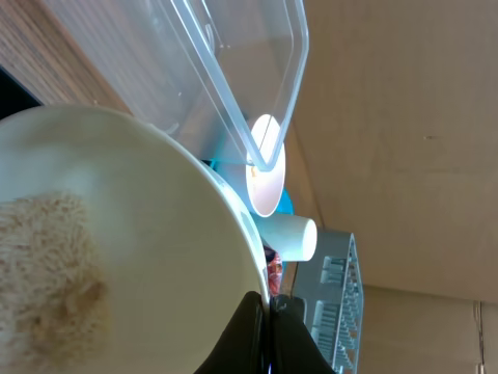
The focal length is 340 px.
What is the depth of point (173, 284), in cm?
13.7
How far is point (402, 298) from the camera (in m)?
1.20
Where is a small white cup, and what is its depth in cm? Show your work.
Location: (287, 232)
Opposite edges: (284, 214), (284, 261)
Size in the image = 261 - 214 = 47 px
Real size ~ 6.2 cm
Distance = focal length * real size / size in the image = 340 * 6.2 / 47 = 44.9 cm
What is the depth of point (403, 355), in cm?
112.9
